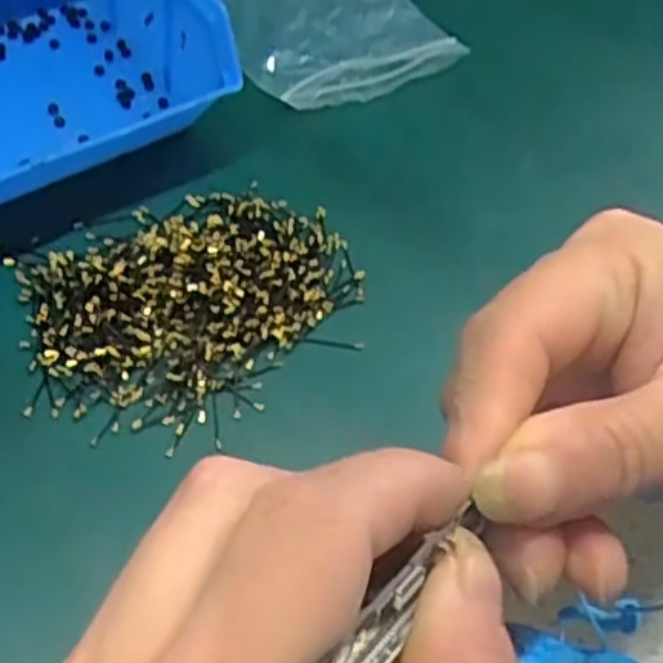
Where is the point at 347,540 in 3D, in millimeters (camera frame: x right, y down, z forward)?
(2, 28, 119)

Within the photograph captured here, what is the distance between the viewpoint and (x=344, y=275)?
35.9 cm

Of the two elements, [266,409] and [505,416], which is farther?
[266,409]

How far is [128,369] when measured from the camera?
32.2cm

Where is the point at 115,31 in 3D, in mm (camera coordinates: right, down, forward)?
(-99, -137, 414)

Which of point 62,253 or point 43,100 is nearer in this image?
point 62,253

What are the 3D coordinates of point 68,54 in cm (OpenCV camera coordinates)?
(-12.0, -12.6, 41.1)

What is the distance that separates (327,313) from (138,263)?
73 mm

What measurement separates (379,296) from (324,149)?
2.95 inches

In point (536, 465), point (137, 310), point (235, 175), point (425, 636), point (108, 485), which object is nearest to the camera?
point (425, 636)

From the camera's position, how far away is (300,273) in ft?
1.16

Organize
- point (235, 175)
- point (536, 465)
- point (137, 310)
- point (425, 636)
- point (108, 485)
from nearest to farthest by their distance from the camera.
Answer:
point (425, 636) < point (536, 465) < point (108, 485) < point (137, 310) < point (235, 175)

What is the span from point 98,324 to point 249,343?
0.179ft

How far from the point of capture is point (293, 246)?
0.36 m

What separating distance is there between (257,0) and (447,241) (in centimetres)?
16.9

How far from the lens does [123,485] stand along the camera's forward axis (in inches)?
11.69

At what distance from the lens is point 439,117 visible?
1.342 feet

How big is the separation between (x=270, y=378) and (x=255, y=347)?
0.044 ft

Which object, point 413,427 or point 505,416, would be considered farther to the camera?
point 413,427

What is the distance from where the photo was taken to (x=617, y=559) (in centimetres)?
16.4

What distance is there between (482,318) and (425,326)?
0.18 metres

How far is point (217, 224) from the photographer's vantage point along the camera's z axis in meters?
0.36

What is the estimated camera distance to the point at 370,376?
340mm
